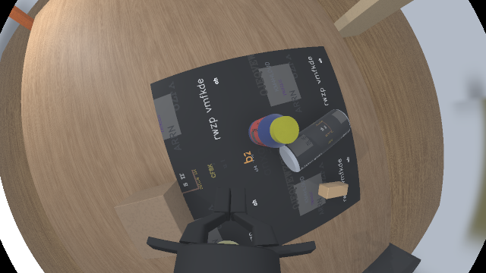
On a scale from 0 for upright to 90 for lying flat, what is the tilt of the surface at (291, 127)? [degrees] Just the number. 90
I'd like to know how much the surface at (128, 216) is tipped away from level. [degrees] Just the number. 0
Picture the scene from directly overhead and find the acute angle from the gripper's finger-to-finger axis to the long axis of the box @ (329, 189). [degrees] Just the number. 2
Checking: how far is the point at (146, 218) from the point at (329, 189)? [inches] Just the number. 12.0
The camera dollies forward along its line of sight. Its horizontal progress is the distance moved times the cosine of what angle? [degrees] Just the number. 81
